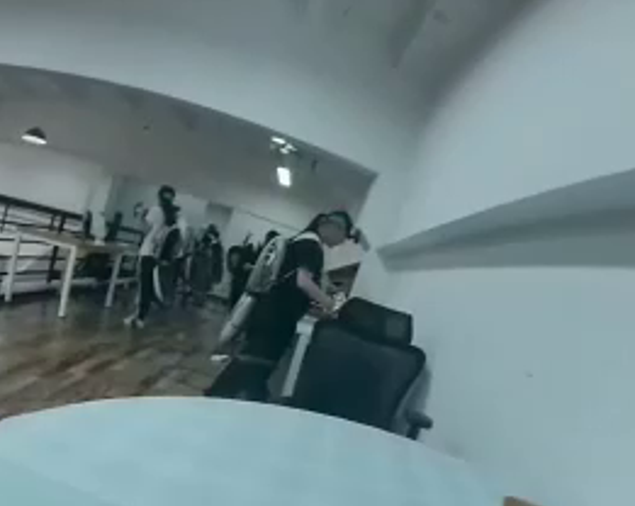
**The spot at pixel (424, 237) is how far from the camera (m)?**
2.033 metres

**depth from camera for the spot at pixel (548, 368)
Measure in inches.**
32.2 inches

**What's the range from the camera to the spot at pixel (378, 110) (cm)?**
333.7 centimetres

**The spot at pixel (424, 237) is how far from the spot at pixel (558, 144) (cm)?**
109.7 centimetres

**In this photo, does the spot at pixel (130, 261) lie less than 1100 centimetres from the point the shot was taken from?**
yes

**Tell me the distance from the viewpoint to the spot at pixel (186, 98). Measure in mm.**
3300 millimetres

